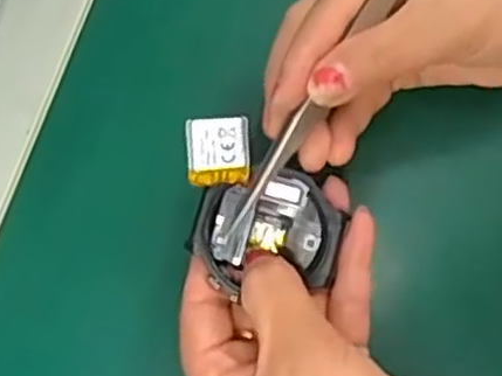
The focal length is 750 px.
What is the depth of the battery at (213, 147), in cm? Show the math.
Edges: (217, 117), (217, 185)
Actual size ≈ 2.4 cm
Apparent size = 185 − 117 = 68 px
Depth = focal length × actual size ÷ apparent size = 750 × 2.4 ÷ 68 = 26.5 cm
